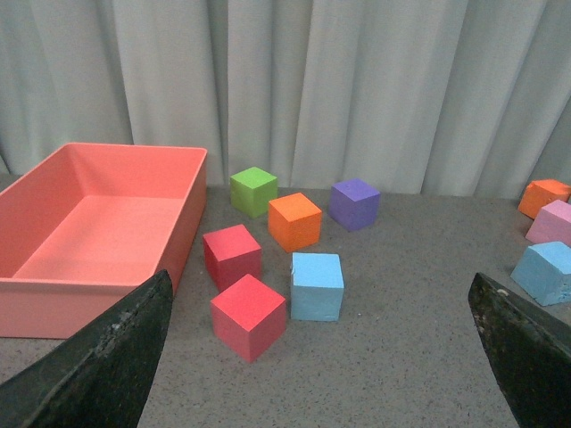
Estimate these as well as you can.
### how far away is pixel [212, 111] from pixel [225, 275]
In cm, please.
33.1 cm

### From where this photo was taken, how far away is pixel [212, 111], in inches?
25.3 in

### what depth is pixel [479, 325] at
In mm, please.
95 mm

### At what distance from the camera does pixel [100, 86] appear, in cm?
61.9 cm

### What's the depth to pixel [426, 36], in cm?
55.8 cm

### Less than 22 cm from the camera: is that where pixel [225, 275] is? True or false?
False

